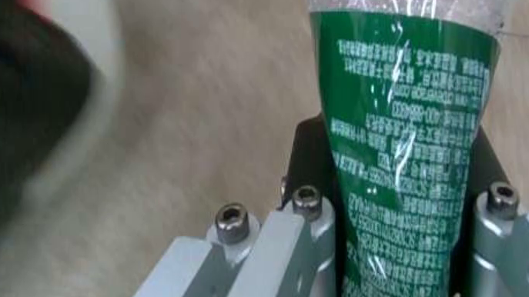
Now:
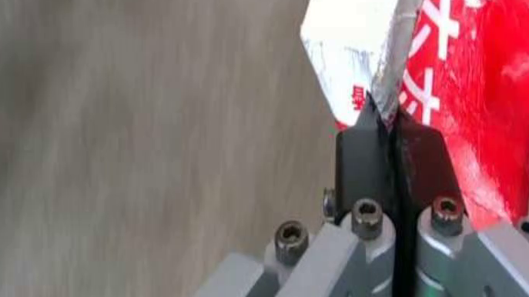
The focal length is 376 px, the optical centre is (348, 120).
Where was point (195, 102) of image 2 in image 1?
[310, 109]
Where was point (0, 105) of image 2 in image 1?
[134, 43]
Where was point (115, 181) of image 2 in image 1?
[227, 152]
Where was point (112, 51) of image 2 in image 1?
[241, 34]
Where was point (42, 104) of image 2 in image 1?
[171, 56]
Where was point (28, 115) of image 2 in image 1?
[157, 62]
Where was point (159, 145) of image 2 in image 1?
[272, 135]
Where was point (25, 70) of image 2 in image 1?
[160, 20]
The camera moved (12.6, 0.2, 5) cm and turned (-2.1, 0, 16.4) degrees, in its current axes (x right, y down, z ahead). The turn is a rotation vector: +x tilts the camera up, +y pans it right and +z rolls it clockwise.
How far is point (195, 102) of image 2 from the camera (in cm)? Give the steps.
Match in image 1: (310, 109)
Lens distortion: small
With the camera's turn undone = (310, 109) rotated by (2.1, 0, -16.4) degrees = (306, 107)
Disparity in x = 306 - 195 = 111 px
Pixels from centre = 306 - 348 = -42 px
Depth = (focal length · move right - pixels from centre · move ahead) / disparity = (376 · 12.6 - (-42) · 5) / 111 = (4737.6 - (-210)) / 111 = 4947.6 / 111 = 44.6 cm
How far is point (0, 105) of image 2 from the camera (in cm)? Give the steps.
Match in image 1: (134, 43)
Lens distortion: small, but non-square pixels can throw off triangulation
Depth by eye ≈ 47.1 cm
